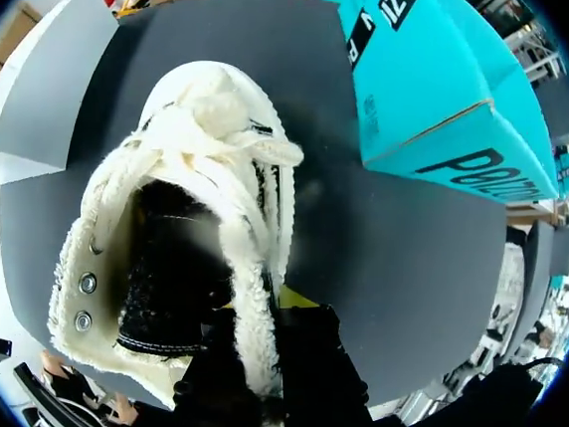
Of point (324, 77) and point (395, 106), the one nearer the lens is point (395, 106).
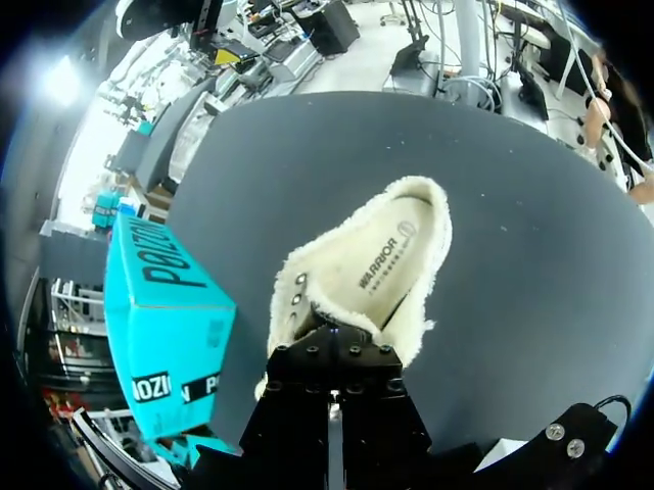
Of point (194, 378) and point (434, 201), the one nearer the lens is point (434, 201).
